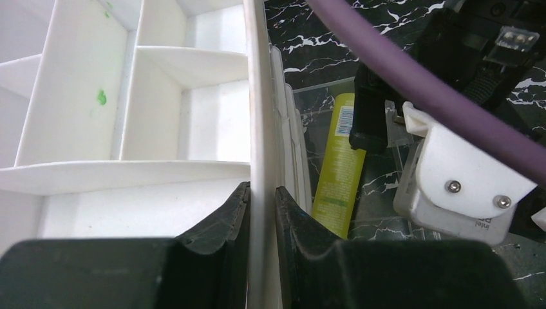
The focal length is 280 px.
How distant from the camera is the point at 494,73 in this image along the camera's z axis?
149 millimetres

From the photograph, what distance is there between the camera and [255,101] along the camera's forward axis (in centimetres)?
14.7

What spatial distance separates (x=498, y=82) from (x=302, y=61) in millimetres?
281

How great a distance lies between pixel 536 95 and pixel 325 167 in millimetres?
234

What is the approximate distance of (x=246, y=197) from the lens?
12.2 centimetres

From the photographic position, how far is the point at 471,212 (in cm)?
11.5

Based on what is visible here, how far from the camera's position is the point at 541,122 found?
0.930ft

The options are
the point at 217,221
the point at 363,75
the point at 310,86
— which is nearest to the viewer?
the point at 217,221

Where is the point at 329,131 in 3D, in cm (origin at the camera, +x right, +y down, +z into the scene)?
(7.6, -3.2, 34.3)

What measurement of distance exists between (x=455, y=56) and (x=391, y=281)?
0.560ft

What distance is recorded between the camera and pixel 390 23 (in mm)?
372

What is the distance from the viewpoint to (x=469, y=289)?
3.0cm

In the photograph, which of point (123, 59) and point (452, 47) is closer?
point (452, 47)

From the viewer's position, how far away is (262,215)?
0.415 ft

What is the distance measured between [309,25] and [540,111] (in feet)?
0.977

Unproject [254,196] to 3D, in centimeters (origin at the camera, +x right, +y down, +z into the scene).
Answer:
(-0.6, 1.8, 13.0)

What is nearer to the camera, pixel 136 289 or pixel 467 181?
pixel 136 289

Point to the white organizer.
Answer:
(261, 96)
